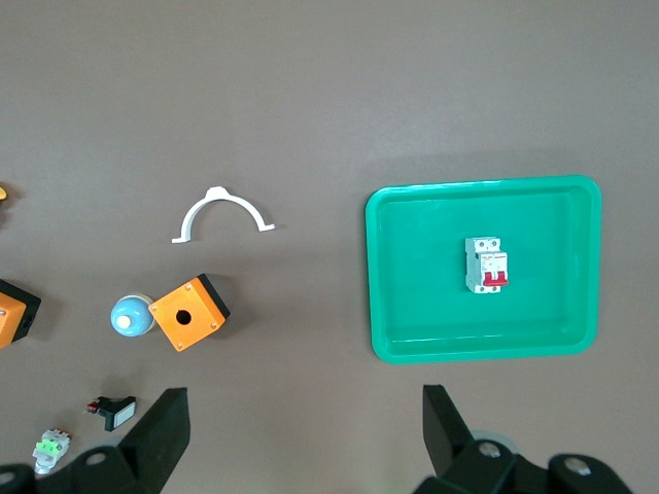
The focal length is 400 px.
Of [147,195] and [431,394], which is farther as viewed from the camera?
[147,195]

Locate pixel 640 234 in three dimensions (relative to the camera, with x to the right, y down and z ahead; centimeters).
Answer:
(46.2, -2.2, 59.0)

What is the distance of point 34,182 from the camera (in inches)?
23.29

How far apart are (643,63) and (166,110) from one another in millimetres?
679

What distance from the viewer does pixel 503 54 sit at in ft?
1.824

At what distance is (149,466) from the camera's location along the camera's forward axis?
118 millimetres

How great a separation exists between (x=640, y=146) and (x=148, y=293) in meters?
0.764

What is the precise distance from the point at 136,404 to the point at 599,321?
29.42 inches

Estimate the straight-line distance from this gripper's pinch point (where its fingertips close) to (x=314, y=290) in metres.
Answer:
0.447

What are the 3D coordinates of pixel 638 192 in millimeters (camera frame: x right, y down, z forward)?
(452, -82, 581)

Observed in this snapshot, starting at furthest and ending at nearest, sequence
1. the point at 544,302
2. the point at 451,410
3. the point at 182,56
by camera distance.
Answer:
the point at 544,302, the point at 182,56, the point at 451,410

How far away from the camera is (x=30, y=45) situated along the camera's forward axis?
1.849 feet

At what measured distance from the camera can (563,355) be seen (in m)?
0.621

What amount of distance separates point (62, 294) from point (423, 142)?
1.968 ft

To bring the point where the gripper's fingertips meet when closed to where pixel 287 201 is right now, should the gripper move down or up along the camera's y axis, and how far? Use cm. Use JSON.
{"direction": "up", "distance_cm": 13.0}

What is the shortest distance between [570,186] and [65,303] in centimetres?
77.8

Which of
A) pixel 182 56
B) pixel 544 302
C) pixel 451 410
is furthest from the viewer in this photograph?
pixel 544 302

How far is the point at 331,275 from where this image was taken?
60.7 centimetres

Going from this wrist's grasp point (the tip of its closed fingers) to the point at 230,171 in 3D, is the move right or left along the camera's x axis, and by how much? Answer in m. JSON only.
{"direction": "left", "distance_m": 0.139}

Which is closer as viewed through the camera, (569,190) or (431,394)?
(431,394)

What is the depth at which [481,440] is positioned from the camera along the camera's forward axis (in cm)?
10.8

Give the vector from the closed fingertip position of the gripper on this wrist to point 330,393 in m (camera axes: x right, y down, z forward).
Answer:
(0.008, 0.172, 0.472)

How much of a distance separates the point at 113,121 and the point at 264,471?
60.0cm

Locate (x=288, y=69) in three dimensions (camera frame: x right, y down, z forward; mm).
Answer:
(-61, -254, 563)

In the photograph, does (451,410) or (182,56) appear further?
(182,56)

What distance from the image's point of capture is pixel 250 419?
644 millimetres

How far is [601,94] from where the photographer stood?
0.562 metres
